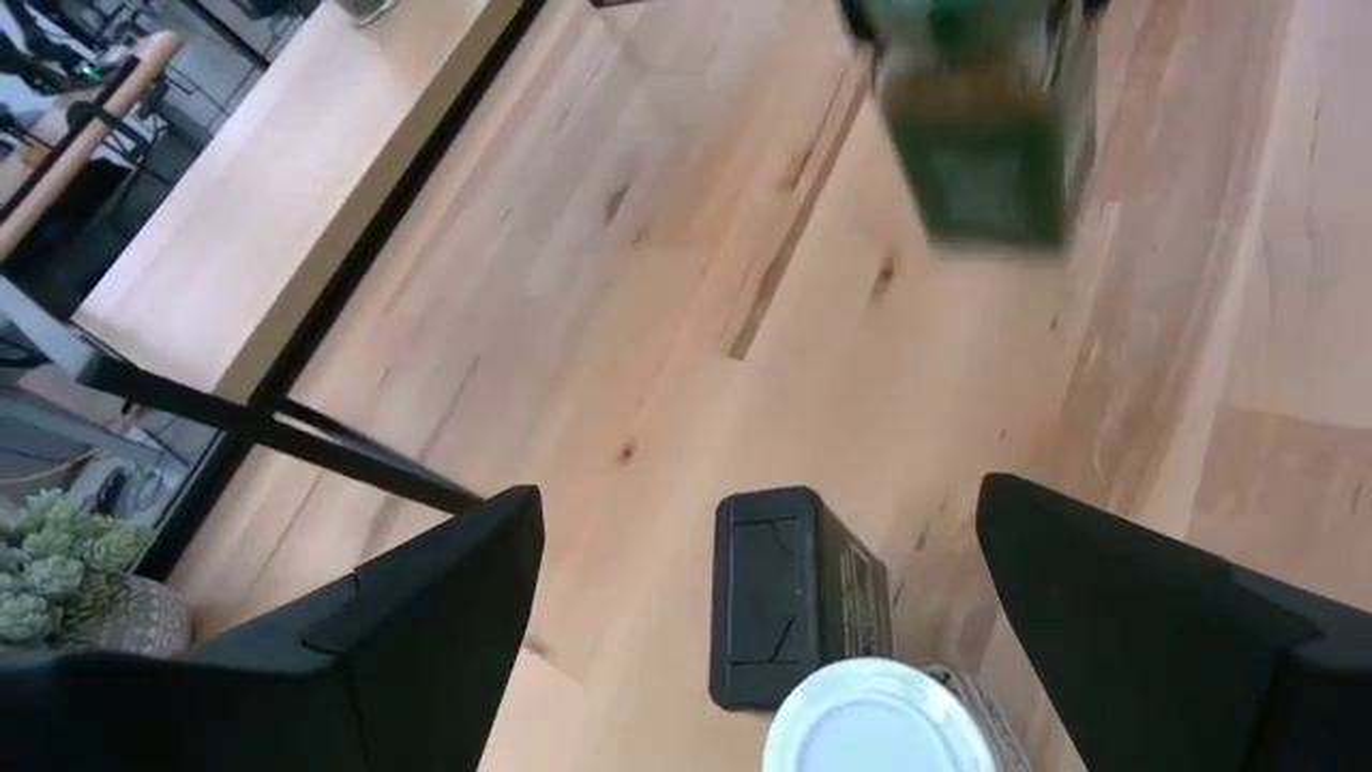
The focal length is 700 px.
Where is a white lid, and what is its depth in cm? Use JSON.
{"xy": [869, 717], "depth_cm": 13.3}
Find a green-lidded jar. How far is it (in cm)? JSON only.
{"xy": [989, 61], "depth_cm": 14.3}
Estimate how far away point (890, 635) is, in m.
0.237
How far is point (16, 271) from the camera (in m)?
2.159
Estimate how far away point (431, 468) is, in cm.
39.5
